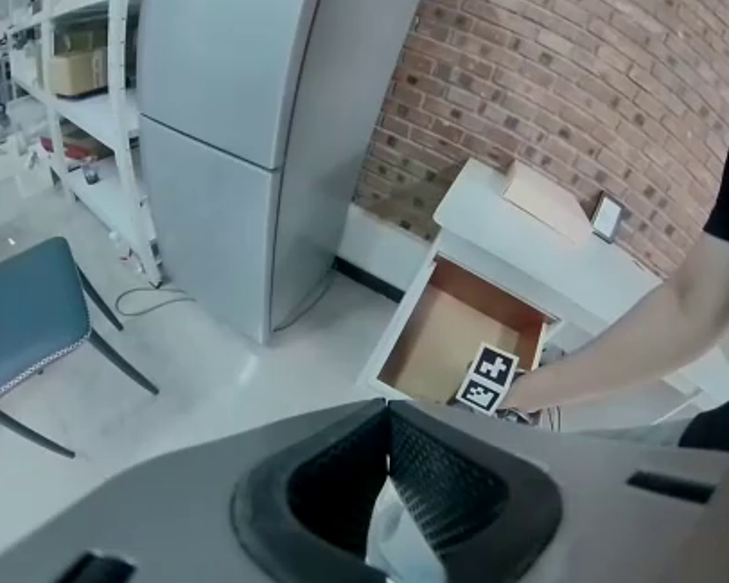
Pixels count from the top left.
* **measured depth of the grey fridge located at (252, 49):** 34.8 centimetres
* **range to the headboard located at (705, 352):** not in frame
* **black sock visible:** nope
